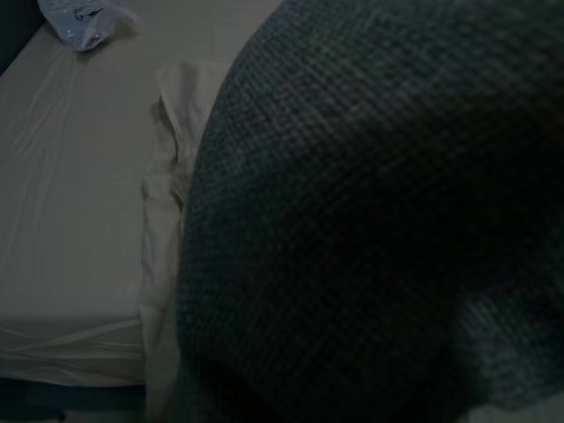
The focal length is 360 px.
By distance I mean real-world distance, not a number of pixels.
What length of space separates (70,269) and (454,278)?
0.403 m

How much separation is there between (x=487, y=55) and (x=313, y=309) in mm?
52

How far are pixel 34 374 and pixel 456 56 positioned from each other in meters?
0.516

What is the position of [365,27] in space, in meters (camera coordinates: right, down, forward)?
(0.015, -0.034, 0.067)

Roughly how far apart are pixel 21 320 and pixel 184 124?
0.843 feet

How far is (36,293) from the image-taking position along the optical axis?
35.7cm

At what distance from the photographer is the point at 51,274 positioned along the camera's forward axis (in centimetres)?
36.9

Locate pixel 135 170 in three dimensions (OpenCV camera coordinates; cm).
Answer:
(-19.2, -4.9, 46.1)

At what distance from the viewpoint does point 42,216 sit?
41.4cm

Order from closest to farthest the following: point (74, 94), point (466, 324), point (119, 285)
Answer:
point (466, 324)
point (119, 285)
point (74, 94)

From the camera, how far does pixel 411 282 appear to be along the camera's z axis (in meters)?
0.065

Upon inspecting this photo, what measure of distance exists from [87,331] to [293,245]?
1.198 feet

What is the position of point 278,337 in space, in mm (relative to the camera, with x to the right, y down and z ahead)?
(-1, 25, 70)

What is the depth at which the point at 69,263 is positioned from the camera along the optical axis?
377mm

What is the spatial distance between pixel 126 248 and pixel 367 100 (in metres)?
0.378

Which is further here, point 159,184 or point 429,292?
point 159,184

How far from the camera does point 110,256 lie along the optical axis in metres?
0.382

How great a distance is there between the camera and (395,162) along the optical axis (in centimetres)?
6.2

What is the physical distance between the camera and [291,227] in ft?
0.228

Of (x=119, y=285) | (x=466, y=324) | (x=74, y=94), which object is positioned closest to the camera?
(x=466, y=324)

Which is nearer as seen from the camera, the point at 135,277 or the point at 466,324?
the point at 466,324

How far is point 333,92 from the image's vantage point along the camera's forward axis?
0.220 ft
